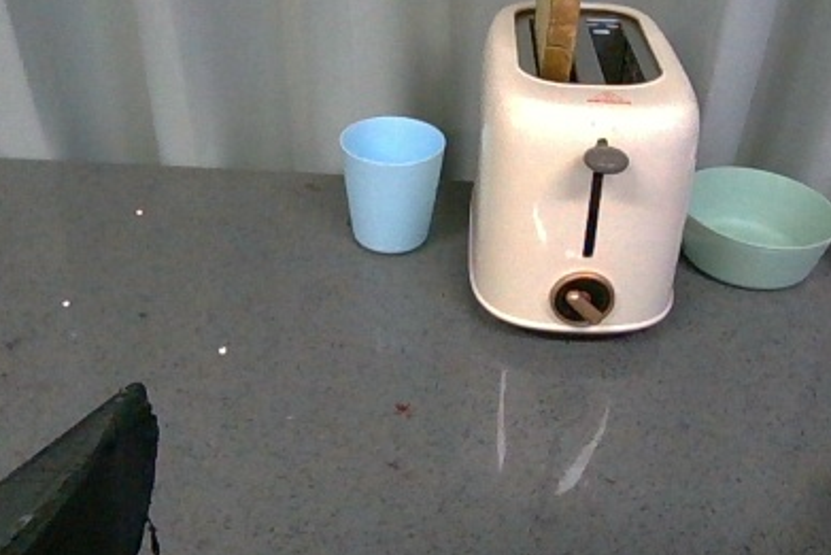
Tell me the distance between the camera and the toaster at (581, 198). Use inches. -> Estimated at 19.5 in.
Width of the toaster at (581, 198) please. Use inches. -> roughly 5.0 in
